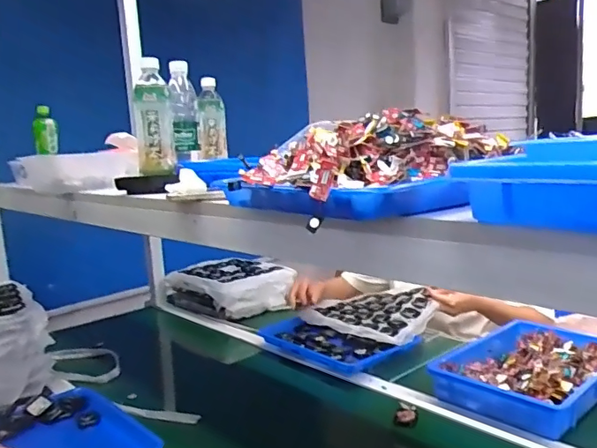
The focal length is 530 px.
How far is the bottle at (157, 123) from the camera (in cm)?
90.0
